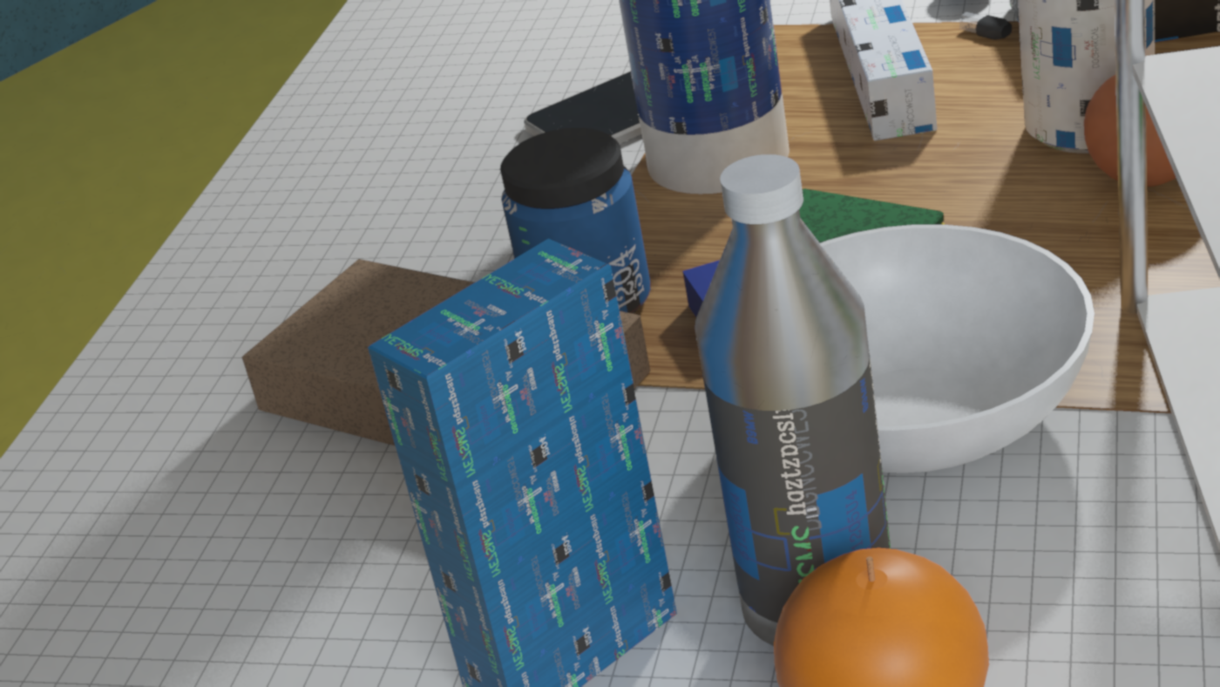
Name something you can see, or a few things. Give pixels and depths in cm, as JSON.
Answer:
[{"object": "box", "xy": [886, 66], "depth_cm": 116.7}, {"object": "plug", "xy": [986, 25], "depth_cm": 126.2}]

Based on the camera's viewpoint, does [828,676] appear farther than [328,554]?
No

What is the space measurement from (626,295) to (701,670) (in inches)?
10.96

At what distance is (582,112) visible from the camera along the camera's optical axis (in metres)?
1.257

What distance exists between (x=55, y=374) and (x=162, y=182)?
51.7 cm

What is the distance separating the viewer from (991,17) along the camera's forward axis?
1.267m

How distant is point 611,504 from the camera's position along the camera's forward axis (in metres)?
0.798

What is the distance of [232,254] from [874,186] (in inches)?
15.58

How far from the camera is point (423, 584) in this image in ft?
2.947

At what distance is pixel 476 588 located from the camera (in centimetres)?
76.6

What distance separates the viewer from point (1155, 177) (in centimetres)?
105.7

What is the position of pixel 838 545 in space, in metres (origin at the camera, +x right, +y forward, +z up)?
(0.093, 0.787, -0.082)

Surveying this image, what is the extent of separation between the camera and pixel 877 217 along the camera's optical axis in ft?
3.445

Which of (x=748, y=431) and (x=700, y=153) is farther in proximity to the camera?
(x=700, y=153)

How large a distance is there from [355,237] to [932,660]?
57.5 centimetres

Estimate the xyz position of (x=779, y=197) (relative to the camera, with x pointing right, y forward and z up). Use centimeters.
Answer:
(6.3, 71.9, 5.4)

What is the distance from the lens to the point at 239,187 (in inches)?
50.00

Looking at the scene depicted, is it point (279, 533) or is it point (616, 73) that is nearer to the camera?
point (279, 533)
